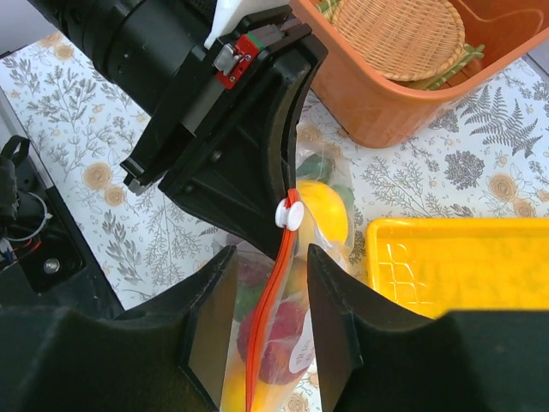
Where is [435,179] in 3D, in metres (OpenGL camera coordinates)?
(0.229, 0.043, -0.478)

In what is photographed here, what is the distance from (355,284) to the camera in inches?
3.84

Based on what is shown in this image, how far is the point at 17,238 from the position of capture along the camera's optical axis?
430 mm

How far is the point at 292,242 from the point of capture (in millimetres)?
188

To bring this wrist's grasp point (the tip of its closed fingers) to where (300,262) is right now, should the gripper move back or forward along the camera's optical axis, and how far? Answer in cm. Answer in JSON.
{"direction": "forward", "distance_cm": 5.2}

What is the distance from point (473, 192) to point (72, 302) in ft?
1.847

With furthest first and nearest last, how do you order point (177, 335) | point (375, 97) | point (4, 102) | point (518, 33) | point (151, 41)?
point (4, 102) → point (518, 33) → point (375, 97) → point (151, 41) → point (177, 335)

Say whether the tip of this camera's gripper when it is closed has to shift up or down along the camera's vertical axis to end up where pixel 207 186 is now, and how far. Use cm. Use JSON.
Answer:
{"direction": "up", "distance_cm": 3.1}

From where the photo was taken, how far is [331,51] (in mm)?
357

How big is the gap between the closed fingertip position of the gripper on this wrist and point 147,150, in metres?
0.073

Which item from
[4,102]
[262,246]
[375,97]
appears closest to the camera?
[262,246]

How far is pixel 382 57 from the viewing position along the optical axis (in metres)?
0.448

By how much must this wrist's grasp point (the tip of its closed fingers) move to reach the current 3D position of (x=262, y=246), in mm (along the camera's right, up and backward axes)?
(-6, -3, -52)

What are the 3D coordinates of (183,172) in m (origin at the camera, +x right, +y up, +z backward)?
(-0.045, 0.019, -0.167)

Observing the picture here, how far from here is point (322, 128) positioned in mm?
496

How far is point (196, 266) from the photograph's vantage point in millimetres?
443

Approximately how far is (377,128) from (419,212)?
139 millimetres

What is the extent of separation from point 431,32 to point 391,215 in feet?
0.847

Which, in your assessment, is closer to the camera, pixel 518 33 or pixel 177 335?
pixel 177 335

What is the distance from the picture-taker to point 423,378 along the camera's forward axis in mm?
41

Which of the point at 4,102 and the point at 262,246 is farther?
the point at 4,102

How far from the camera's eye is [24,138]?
0.462 m

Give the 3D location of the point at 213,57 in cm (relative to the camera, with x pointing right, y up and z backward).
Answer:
(-2.2, 5.4, -12.0)

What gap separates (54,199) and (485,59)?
0.638m

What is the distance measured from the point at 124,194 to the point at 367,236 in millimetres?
329

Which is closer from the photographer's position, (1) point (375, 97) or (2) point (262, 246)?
(2) point (262, 246)

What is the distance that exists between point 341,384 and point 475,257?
0.456 m
